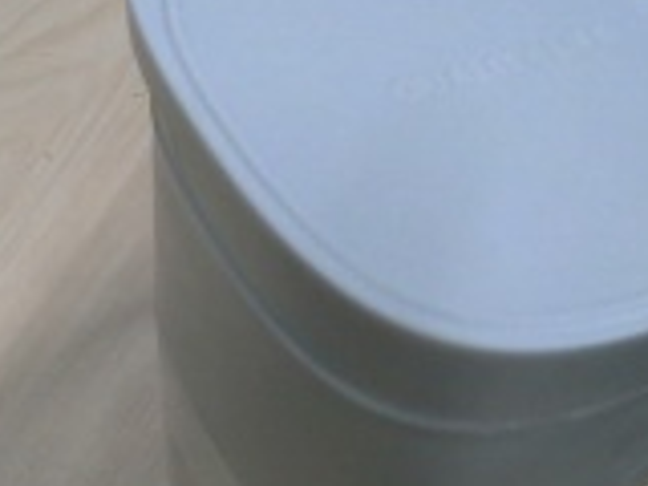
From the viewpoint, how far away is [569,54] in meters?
0.105

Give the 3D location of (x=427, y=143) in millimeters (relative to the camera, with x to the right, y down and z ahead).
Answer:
(11, -10, 91)

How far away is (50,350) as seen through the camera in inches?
8.00

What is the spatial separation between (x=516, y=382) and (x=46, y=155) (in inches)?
7.78

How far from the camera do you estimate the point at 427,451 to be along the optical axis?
8.7 centimetres

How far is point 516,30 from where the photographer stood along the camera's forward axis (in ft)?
0.351

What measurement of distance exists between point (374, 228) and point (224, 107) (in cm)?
2.1

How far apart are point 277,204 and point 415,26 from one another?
3.5cm

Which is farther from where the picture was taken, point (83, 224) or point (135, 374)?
point (83, 224)

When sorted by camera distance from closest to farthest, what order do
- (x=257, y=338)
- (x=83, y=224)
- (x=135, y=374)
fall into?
(x=257, y=338) → (x=135, y=374) → (x=83, y=224)

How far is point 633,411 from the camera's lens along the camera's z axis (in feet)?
0.293

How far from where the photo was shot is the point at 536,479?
9.3cm

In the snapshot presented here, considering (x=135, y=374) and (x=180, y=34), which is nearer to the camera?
(x=180, y=34)

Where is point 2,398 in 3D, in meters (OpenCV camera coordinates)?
(-0.071, 0.035, 0.193)

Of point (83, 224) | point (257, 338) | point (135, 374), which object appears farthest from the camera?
point (83, 224)

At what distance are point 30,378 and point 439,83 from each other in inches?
5.35

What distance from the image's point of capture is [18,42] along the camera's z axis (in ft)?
0.926

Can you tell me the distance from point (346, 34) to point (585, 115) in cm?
2.8

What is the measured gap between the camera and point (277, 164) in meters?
0.086

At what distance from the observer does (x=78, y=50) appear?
28.3 centimetres

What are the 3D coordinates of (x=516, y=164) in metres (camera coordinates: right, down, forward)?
(0.020, -0.008, 0.091)

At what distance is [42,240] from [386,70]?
5.94 inches
